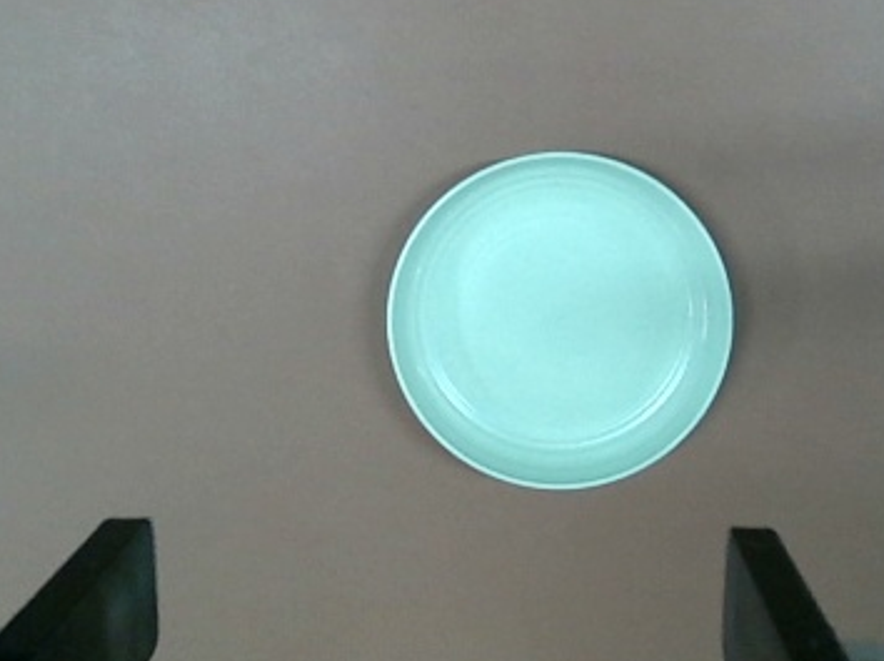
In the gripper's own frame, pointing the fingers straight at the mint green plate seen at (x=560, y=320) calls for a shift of 4 centimeters to the right and 4 centimeters down.
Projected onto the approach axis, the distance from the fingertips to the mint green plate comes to 42 centimeters.
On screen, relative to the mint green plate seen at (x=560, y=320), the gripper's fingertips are lower.
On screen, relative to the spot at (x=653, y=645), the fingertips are higher.
